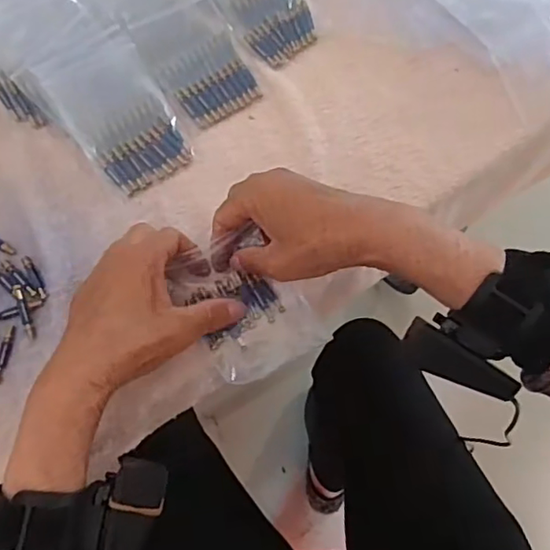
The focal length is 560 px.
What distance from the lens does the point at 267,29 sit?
0.492 meters

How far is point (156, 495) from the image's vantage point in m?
0.327

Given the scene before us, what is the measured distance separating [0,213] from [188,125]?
0.529ft

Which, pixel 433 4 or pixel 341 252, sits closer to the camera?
pixel 341 252

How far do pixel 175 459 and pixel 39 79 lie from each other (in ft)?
1.407

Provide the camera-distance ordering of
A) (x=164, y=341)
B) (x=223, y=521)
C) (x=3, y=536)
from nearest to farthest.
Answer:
(x=3, y=536), (x=164, y=341), (x=223, y=521)

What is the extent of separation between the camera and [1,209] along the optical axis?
43.4cm

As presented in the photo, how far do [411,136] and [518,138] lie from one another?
88 mm

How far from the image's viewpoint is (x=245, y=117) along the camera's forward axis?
46.5 centimetres

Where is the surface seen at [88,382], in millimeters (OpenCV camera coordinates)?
(-101, 58, 309)

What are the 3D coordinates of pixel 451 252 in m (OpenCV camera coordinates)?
(0.100, -0.013, 0.314)

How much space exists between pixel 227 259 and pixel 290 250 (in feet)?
0.247

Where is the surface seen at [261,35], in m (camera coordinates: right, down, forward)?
(-0.011, -0.211, 0.489)

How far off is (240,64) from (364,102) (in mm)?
111

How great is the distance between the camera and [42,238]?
1.386 ft

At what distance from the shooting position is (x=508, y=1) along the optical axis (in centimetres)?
48.6

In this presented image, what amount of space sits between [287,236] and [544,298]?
149 millimetres

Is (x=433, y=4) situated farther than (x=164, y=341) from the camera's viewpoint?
Yes

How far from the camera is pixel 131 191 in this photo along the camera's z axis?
44.1 cm

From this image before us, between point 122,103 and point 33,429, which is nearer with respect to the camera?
point 33,429

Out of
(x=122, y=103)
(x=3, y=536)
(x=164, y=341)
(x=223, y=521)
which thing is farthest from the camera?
(x=223, y=521)

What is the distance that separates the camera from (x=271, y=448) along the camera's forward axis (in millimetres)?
1066

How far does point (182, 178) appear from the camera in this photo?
44.7 cm
